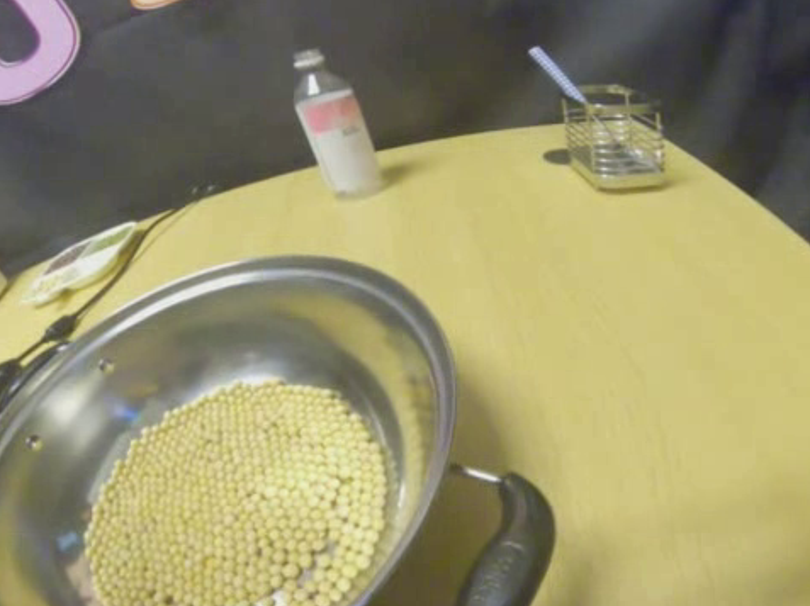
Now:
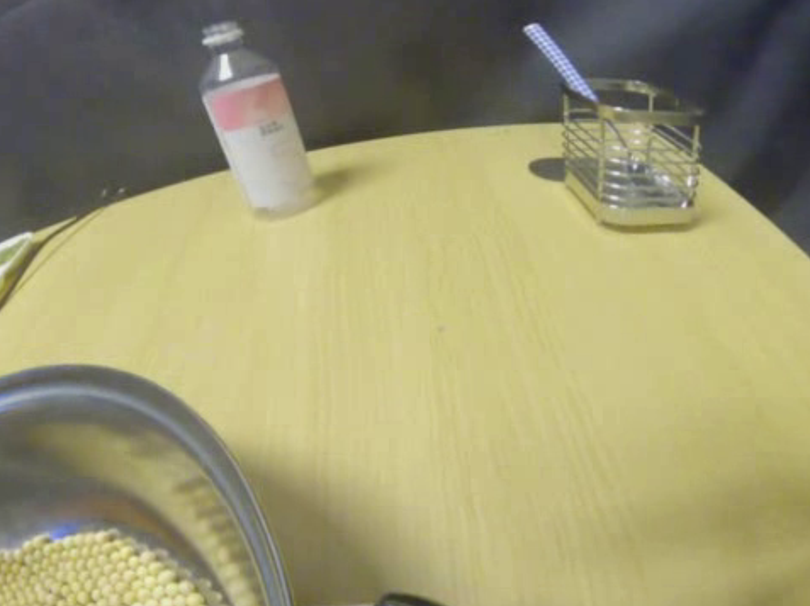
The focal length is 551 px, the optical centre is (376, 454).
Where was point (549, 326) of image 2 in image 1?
[565, 251]
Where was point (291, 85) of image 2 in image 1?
[360, 99]
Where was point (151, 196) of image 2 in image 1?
[243, 189]
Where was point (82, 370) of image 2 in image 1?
[275, 258]
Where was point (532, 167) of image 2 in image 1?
[546, 156]
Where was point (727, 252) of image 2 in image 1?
[699, 207]
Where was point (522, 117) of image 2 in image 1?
[535, 121]
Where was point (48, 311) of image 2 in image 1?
[172, 272]
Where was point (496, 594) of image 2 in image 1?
[549, 387]
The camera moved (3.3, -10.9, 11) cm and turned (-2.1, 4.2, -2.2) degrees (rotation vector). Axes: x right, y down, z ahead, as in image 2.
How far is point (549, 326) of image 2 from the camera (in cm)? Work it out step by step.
Same point in image 1: (565, 251)
Lens distortion: too large to triangulate
Depth by eye ≈ 27.2 cm
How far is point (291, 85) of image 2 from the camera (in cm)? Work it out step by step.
Same point in image 1: (360, 99)
Lens distortion: too large to triangulate
Depth by eye ≈ 43.7 cm
